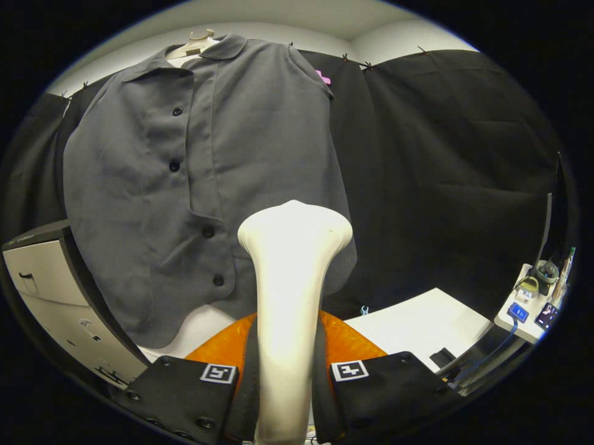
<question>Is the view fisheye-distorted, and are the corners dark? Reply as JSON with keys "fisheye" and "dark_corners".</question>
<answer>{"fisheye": true, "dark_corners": true}</answer>
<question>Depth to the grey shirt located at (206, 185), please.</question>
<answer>approx. 9.2 inches</answer>
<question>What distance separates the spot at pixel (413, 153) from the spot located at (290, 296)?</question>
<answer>approx. 42.8 inches</answer>
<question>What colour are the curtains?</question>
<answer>Black</answer>
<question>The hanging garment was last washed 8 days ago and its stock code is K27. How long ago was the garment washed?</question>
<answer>The garment was last washed 8 days ago.</answer>
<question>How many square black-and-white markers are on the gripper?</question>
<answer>There are two square markers on the gripper.</answer>
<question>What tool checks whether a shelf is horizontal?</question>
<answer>A spirit level</answer>
